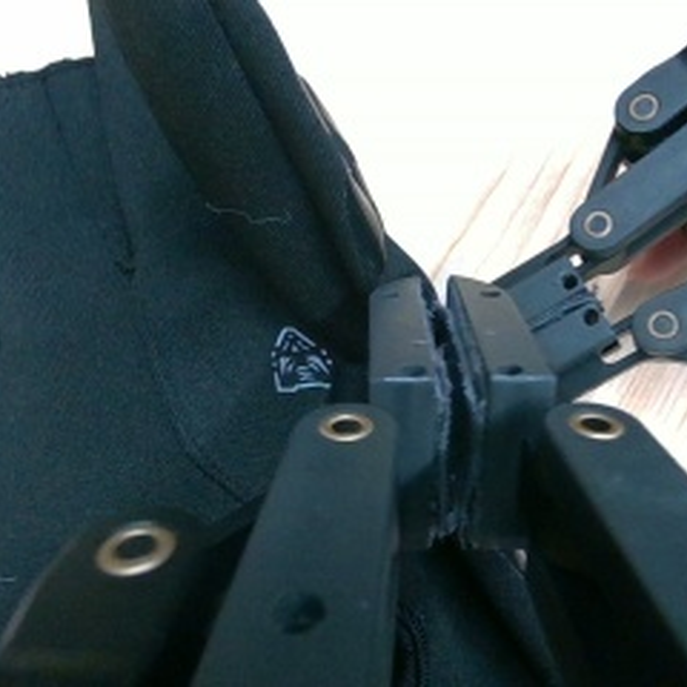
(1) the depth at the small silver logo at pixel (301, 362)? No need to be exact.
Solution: Looks like 14cm.
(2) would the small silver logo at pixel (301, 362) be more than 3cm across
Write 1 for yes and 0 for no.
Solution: 0
